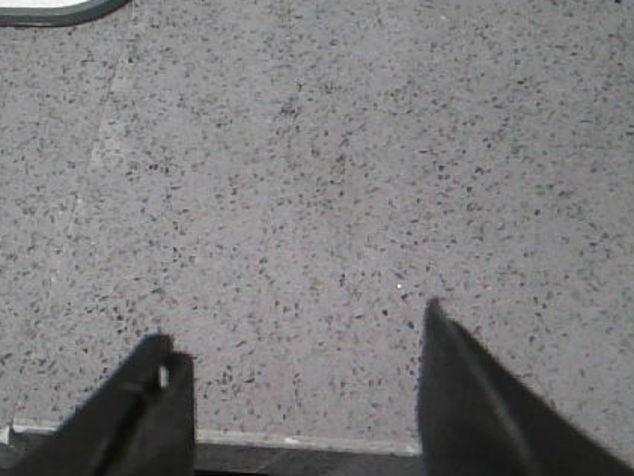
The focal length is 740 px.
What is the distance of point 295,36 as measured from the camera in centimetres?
34.9

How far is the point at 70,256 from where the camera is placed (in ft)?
0.951

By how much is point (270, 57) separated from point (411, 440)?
0.183 meters

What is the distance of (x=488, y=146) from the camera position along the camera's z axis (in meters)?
0.312

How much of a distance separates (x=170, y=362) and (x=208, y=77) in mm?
254

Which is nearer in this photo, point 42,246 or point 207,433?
point 207,433

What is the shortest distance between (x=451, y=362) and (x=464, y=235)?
19.5 centimetres

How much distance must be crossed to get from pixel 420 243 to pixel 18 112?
18.9 centimetres

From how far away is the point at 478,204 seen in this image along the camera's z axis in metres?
0.297

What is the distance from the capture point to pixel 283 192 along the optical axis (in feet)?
0.993

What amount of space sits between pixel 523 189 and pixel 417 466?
116mm

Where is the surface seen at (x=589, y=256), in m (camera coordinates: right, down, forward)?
(0.101, 0.007, 0.284)

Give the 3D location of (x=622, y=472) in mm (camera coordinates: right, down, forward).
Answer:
(30, 23, 76)

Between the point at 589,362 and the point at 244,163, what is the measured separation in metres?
0.151

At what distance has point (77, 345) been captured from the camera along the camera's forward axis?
271 mm

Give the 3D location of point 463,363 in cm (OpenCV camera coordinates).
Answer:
(1.9, 1.6, 9.9)

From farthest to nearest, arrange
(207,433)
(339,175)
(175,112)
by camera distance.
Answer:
(175,112)
(339,175)
(207,433)

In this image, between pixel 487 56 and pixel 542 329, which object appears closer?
pixel 542 329

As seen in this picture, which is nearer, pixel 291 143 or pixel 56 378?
pixel 56 378

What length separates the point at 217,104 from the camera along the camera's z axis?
328mm

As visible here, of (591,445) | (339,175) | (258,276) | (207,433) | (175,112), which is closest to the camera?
(591,445)

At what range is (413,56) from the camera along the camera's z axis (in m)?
0.339

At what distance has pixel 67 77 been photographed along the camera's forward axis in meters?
0.340
